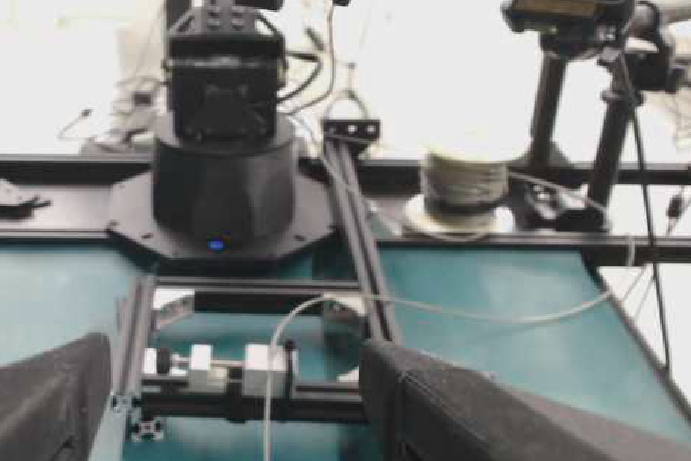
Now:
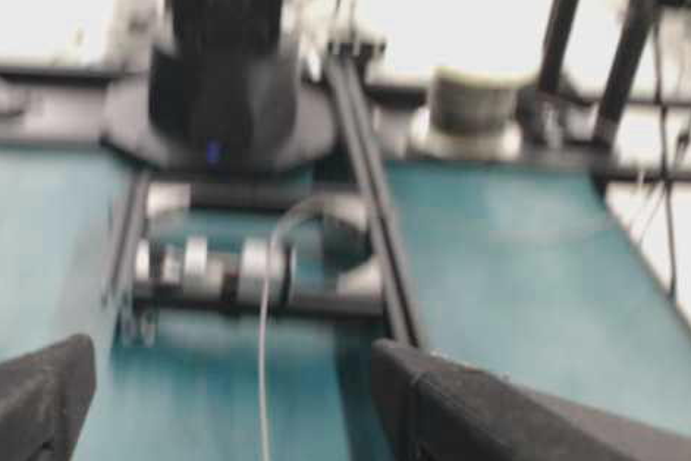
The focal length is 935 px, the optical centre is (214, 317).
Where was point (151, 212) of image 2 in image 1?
[158, 307]
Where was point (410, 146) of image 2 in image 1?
[405, 227]
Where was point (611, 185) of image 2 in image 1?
[602, 267]
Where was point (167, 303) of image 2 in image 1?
[175, 403]
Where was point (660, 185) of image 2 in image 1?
[650, 265]
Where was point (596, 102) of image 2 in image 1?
[586, 176]
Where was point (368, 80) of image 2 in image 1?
[363, 160]
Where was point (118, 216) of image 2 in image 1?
[126, 310]
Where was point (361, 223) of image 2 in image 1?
[359, 308]
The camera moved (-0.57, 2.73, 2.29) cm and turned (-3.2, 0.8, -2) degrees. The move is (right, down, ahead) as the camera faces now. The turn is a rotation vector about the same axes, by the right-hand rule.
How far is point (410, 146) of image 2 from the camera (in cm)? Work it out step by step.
Same point in image 1: (405, 227)
Lens distortion: small
With the camera's turn undone = (405, 227) rotated by (3.2, -0.8, 2) degrees = (397, 181)
Shift in y = 181 - 146 = 35 px
Pixels from centre = 181 - 317 = -136 px
Depth = (focal length * move down - pixels from centre * move ahead) / shift = (935 * 2.73 - (-136) * 2.29) / 35 = (2552.55 - (-311.44)) / 35 = 2863.99 / 35 = 81.8 cm
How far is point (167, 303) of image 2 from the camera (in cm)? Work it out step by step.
Same point in image 1: (175, 403)
Lens distortion: small
With the camera's turn undone = (175, 403) rotated by (3.2, -0.8, 2) degrees = (160, 349)
Shift in y = 349 - 303 = 46 px
Pixels from centre = 349 - 317 = 32 px
Depth = (focal length * move down - pixels from centre * move ahead) / shift = (935 * 2.73 - 32 * 2.29) / 46 = (2552.55 - 73.28) / 46 = 2479.27 / 46 = 53.9 cm
